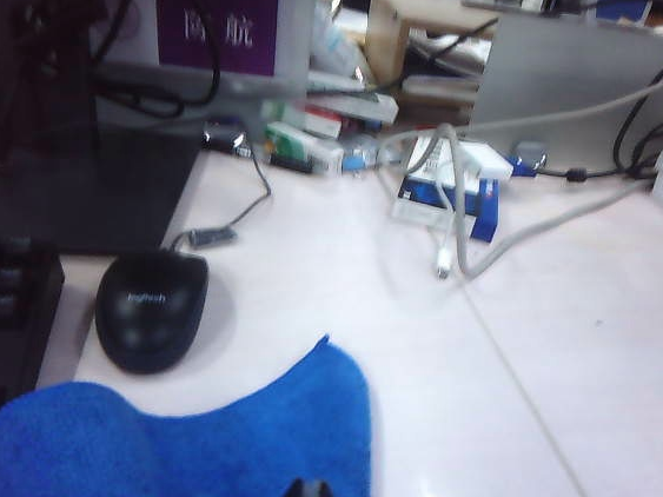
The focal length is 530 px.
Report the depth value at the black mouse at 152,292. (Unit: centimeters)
32
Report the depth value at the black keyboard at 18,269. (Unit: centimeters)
30
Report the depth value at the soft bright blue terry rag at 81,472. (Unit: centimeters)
18
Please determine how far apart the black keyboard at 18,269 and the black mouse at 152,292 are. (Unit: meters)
0.07
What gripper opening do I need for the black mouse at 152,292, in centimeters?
6
